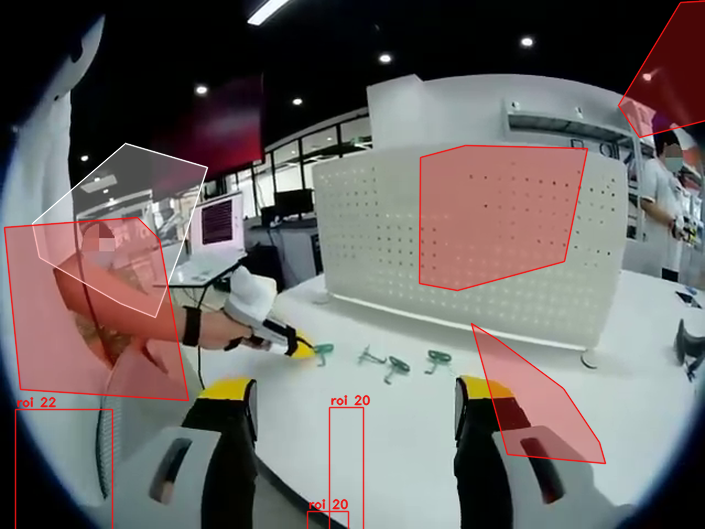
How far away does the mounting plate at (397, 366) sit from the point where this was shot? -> 14.5 inches
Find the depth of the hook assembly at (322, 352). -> 17.0 inches
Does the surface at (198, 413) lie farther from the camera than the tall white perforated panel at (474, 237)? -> no
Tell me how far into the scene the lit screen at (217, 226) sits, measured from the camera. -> 31.1 inches
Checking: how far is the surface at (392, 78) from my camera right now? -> 91.4 inches
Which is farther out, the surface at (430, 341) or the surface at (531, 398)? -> the surface at (430, 341)
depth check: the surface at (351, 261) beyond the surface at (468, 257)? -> yes
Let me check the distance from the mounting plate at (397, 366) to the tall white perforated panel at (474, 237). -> 10.5 inches
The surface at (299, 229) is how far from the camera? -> 93.0 inches
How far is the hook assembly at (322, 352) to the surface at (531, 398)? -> 15.2 inches
